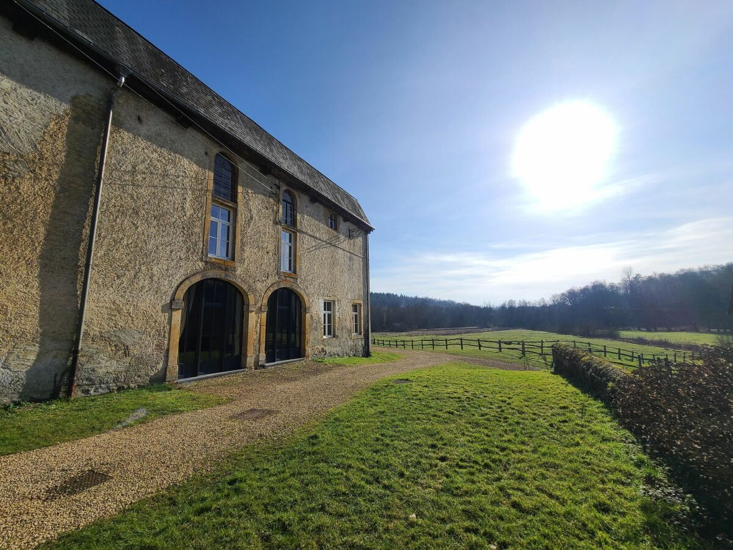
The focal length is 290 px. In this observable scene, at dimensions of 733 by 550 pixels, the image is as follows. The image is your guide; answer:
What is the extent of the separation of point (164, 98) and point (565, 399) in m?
13.5

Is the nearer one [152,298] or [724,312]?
[152,298]

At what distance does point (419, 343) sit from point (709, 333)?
149 ft

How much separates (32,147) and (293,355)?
9.61m

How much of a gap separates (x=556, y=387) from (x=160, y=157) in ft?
43.2

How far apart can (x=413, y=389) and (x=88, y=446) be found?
20.2 ft

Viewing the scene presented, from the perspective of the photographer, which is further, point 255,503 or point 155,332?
point 155,332

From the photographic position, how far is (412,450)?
14.1 feet

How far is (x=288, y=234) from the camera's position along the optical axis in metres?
12.7

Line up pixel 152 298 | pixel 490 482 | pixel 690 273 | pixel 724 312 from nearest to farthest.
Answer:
pixel 490 482 < pixel 152 298 < pixel 724 312 < pixel 690 273

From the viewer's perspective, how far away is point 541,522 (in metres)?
2.92

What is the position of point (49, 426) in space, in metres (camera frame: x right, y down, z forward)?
(-5.26, 2.51, 4.88)

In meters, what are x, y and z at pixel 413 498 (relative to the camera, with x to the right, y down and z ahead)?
(0.51, 2.44, 3.21)

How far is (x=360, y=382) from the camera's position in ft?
29.2

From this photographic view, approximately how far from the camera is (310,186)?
1335 centimetres

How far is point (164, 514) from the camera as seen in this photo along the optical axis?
2.87 m

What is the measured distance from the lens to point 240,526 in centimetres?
272

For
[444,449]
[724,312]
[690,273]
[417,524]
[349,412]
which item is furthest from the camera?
[690,273]

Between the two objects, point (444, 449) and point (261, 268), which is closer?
point (444, 449)

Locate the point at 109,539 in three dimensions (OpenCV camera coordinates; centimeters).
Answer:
(-219, 226, 251)

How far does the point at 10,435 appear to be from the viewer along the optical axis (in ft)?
14.5

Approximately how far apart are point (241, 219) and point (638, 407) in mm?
11556

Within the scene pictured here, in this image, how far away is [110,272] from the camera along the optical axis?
704 centimetres
